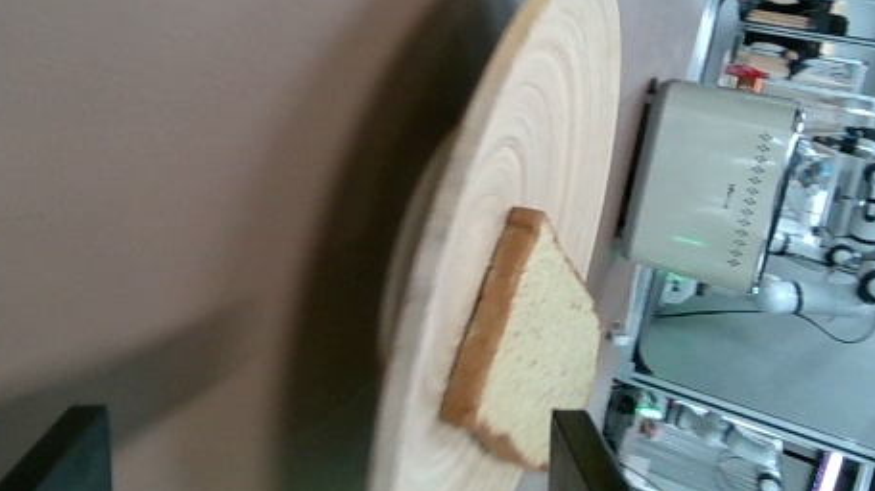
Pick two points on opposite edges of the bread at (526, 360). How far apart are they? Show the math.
Actual span ≈ 9.2 cm
Edge pixels: (492, 454), (565, 256)
Span in the image = √((565 − 492)² + (454 − 256)²) = 211 px
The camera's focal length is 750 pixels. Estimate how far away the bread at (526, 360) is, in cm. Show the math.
Depth = focal length × actual span ÷ span in the image = 750 × 9.2 ÷ 211 = 32.7 cm
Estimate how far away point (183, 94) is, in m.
0.162
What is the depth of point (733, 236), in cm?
88.9
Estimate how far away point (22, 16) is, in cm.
12.2
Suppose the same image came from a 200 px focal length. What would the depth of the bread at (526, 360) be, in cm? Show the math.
Depth = focal length × actual span ÷ span in the image = 200 × 9.2 ÷ 211 = 8.7 cm
